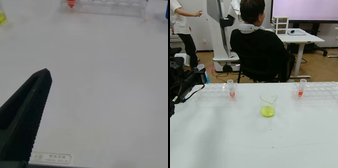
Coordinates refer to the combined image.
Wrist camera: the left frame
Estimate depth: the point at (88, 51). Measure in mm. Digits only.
382
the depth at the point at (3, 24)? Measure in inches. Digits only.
18.4
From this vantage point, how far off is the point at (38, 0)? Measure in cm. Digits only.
58.2
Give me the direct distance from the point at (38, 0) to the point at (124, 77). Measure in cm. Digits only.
42.0
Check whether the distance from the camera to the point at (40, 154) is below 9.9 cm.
Nope.
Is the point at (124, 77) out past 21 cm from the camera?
Yep.
